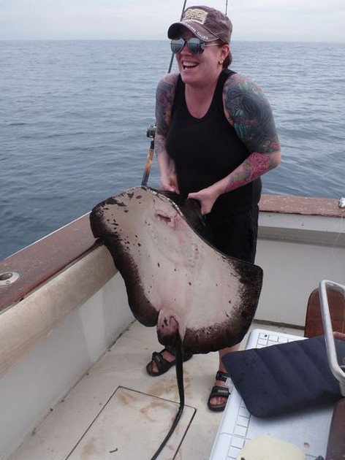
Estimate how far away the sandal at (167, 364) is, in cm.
212.6
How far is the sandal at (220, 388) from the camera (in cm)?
196.8
